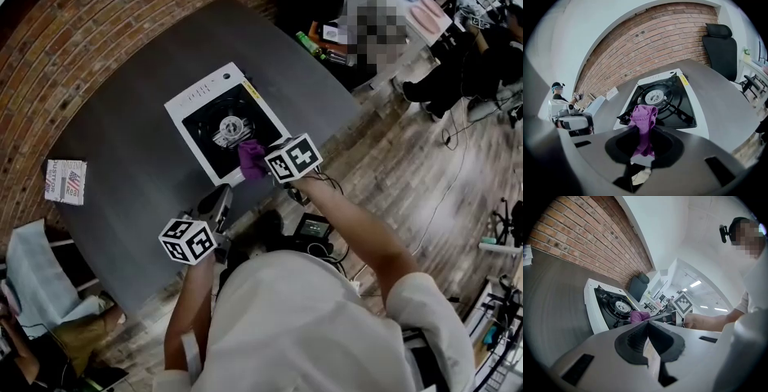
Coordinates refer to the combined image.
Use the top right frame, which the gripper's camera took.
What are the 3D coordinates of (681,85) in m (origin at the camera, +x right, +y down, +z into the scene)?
(0.126, -0.038, 0.177)

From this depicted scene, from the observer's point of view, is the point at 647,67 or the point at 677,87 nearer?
the point at 677,87

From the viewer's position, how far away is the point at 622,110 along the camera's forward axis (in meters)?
0.23

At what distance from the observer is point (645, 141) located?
3.58 inches

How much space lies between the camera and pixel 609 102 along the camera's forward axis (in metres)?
0.60

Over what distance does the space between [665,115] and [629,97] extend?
1.254 feet

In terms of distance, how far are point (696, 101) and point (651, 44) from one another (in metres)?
0.69

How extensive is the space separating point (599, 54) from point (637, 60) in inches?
22.77

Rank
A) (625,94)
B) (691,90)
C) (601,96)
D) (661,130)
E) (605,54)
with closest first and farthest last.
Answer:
(661,130)
(691,90)
(625,94)
(605,54)
(601,96)

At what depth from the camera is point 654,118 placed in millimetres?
107

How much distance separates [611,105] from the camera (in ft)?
1.66

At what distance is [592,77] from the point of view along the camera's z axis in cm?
86.1

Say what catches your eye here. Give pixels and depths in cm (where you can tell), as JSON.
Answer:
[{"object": "purple cloth", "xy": [643, 121], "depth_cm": 9.5}, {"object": "brick wall", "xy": [649, 34]}, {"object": "black office chair", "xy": [720, 50]}, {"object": "round burner", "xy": [655, 96], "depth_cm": 20.8}]

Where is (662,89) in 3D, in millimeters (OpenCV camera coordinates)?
(66, -27, 207)

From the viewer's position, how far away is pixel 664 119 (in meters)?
0.13

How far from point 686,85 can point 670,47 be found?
61.0cm

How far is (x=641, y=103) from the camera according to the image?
20.5 cm

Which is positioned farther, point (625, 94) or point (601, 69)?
point (601, 69)
